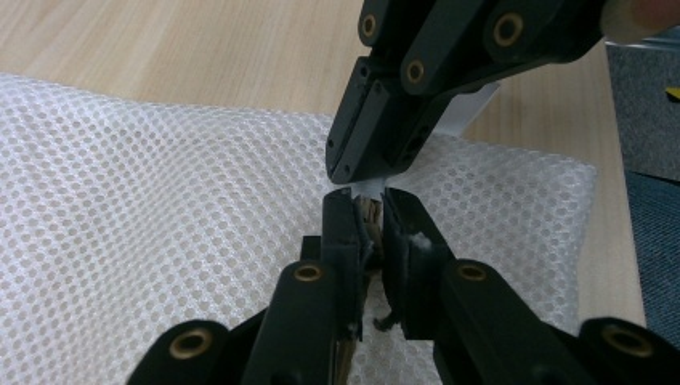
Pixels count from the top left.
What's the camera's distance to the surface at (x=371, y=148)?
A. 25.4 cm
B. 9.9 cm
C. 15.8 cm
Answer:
B.
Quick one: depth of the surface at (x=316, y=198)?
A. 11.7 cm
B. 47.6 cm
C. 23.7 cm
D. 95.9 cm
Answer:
A.
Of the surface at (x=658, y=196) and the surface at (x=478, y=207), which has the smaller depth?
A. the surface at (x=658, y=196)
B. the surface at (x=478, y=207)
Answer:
B.
